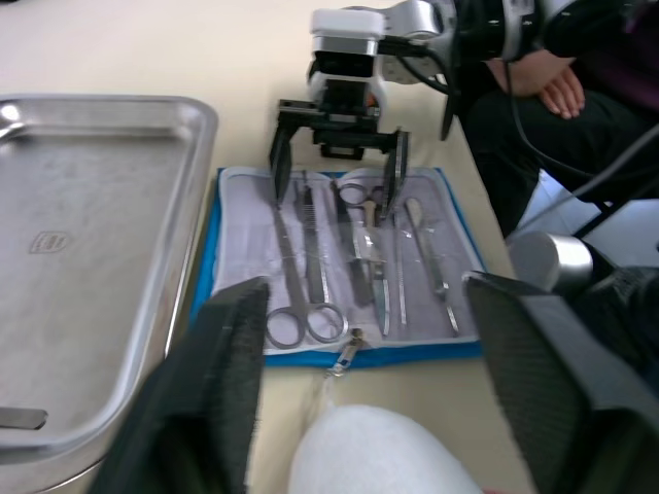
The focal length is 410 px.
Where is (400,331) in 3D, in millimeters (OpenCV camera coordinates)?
(40, 50, 236)

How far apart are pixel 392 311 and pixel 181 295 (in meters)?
0.13

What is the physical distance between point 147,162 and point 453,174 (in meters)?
0.25

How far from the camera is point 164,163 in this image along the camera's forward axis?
1.088 feet

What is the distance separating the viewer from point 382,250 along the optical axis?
0.28 meters

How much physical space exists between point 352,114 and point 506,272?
0.520ft

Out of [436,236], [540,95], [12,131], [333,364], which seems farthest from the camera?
[540,95]

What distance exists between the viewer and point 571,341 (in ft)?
0.21

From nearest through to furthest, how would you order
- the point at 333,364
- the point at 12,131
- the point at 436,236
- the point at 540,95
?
the point at 333,364, the point at 436,236, the point at 12,131, the point at 540,95

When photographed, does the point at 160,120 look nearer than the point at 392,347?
No

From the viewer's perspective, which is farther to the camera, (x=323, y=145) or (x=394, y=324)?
(x=323, y=145)

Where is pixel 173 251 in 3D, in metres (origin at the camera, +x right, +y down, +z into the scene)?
(-0.102, 0.004, 0.262)

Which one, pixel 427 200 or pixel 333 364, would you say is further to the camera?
pixel 427 200

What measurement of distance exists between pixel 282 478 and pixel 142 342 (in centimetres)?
10.6

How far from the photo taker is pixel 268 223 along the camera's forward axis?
0.29 m

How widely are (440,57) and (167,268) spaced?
0.802ft

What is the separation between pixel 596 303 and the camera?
14.01 inches

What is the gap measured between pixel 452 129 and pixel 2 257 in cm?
37.5

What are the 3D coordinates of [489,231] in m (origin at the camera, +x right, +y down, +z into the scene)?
(0.115, -0.011, 0.294)

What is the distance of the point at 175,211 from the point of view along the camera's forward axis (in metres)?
0.29

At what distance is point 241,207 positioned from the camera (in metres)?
0.30

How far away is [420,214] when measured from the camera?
0.30 m

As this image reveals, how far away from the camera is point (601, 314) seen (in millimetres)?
345
